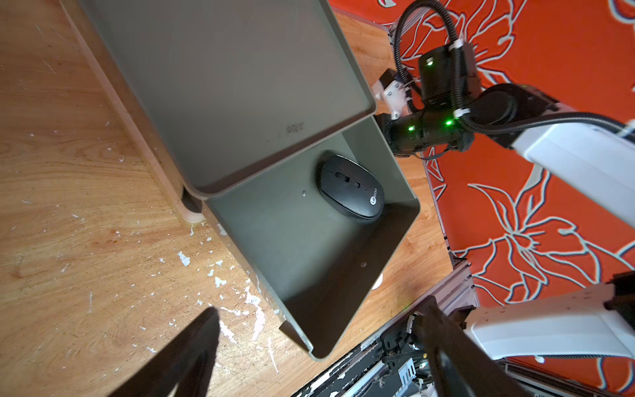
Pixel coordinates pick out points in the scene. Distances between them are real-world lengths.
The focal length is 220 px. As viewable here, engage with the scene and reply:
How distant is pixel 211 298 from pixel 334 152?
253 mm

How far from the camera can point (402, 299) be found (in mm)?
509

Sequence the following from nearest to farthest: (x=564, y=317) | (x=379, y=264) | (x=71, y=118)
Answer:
(x=379, y=264), (x=71, y=118), (x=564, y=317)

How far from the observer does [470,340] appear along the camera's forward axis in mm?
75

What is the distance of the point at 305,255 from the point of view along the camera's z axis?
0.784 ft

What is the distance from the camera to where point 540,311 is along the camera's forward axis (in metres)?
0.32

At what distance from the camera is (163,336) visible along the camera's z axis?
10.78 inches

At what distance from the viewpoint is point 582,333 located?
283 mm

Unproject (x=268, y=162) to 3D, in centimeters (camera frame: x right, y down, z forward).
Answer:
(-3.9, -2.1, 16.6)

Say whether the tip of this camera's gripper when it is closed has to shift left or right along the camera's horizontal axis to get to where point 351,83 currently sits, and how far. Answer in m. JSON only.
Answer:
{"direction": "right", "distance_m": 0.032}

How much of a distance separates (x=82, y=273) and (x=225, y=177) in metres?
0.24

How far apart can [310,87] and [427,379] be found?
0.61 metres

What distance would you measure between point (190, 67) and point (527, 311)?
50.6cm

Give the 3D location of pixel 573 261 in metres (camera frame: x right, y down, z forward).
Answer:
(0.582, 0.150, 0.510)

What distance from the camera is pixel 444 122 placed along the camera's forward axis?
0.34 metres

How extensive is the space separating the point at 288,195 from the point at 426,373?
52.4 cm

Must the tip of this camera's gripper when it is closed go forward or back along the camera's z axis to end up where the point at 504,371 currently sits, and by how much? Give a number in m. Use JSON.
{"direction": "back", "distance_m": 0.032}

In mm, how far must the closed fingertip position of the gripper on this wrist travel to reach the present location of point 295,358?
329

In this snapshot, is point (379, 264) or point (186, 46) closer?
point (186, 46)

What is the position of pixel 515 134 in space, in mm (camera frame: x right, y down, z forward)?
(238, -66, 271)

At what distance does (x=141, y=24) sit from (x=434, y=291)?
2.271ft

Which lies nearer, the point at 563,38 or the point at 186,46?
the point at 186,46

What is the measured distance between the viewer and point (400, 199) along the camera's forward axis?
0.952ft

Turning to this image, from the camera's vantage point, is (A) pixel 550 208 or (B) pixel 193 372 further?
(A) pixel 550 208

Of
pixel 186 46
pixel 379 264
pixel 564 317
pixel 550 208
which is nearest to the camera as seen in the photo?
pixel 186 46

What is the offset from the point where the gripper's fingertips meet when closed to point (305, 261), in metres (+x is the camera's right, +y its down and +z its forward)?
(-0.016, 0.018, 0.143)

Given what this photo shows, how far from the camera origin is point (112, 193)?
27.4 cm
